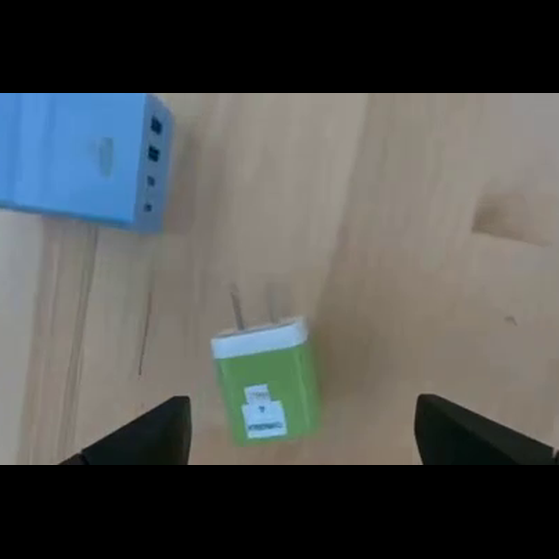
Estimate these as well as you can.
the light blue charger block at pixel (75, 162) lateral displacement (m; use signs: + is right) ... -0.07
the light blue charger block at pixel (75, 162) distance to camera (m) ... 0.15
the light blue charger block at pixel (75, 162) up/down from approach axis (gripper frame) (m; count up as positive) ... 0.06
